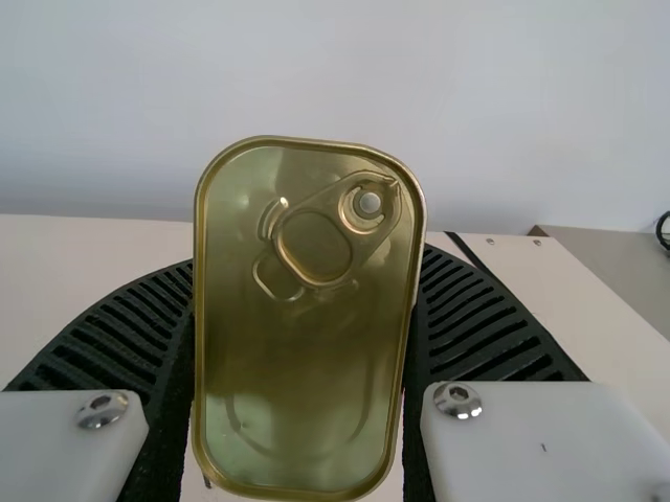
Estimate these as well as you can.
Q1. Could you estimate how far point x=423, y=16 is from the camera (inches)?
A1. 16.1 inches, roughly.

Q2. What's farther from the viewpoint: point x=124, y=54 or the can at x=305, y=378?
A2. Point x=124, y=54 is further away.

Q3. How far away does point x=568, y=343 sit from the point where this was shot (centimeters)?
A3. Maybe 51.9 centimeters.

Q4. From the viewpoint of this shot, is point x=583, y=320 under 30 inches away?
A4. Yep.

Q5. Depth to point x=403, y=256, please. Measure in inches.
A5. Close to 3.8 inches.

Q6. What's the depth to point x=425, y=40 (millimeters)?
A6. Around 430 millimeters.

